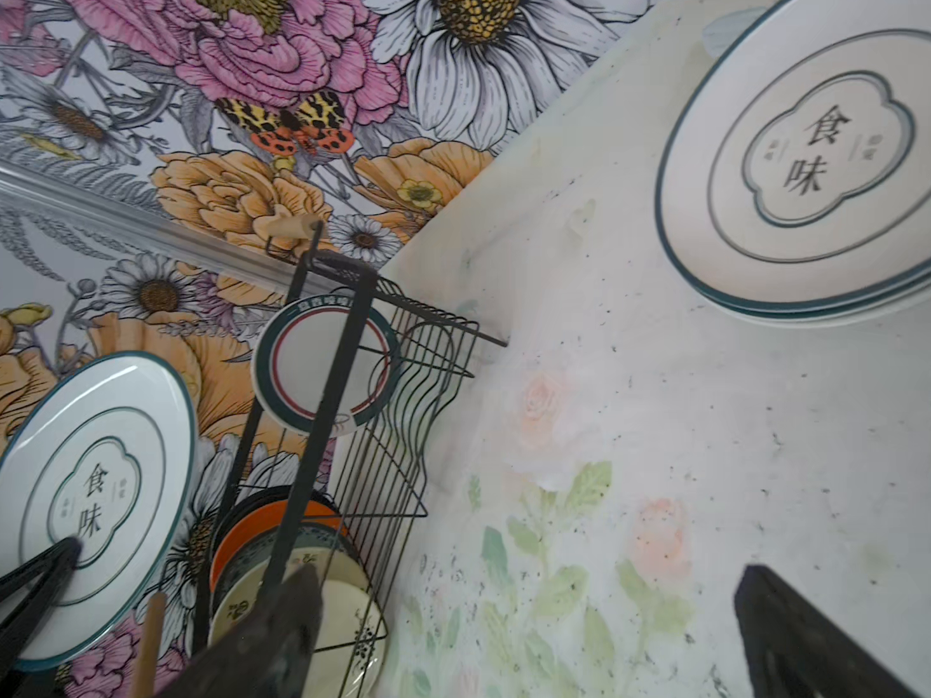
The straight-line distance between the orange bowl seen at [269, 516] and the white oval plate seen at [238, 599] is 105 mm.
